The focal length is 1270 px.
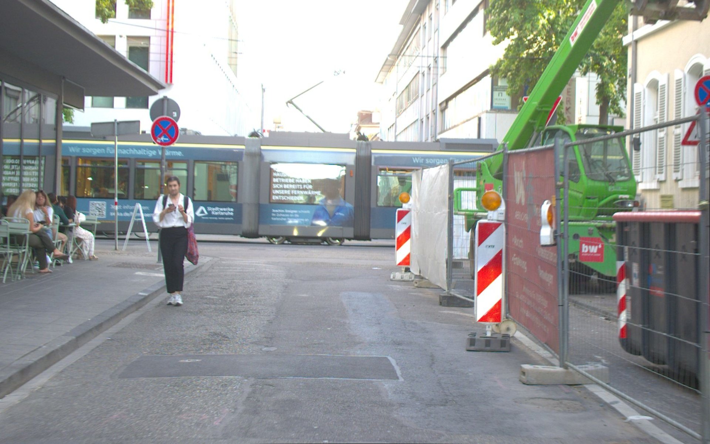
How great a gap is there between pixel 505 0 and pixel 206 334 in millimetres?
33239

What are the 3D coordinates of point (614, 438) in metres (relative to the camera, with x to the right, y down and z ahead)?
(1.71, 1.43, 8.29)

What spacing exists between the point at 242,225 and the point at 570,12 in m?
15.4

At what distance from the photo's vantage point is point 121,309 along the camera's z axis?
50.0 ft

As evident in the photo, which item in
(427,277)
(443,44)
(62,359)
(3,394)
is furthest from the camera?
(443,44)

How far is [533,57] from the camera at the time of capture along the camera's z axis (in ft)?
150

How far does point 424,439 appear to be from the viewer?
26.1 feet

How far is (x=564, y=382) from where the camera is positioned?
1020cm

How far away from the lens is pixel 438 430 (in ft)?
27.6

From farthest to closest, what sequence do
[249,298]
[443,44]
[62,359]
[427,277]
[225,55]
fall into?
[443,44], [225,55], [427,277], [249,298], [62,359]

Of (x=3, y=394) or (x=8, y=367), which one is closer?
(x=3, y=394)

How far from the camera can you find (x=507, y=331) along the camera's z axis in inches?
546

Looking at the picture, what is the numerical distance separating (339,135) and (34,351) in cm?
2866

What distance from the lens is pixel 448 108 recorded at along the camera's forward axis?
229 ft

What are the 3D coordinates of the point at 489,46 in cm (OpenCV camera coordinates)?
(576, -712, 5321)

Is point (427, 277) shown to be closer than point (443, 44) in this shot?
Yes

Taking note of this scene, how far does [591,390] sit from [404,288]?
999cm

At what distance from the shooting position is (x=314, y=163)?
3897cm

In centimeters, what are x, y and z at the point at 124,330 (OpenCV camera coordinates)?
(-250, 123, 1388)

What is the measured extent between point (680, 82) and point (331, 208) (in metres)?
16.7

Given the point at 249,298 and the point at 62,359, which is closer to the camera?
the point at 62,359

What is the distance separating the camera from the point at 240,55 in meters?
67.2

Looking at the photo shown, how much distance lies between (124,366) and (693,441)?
500cm
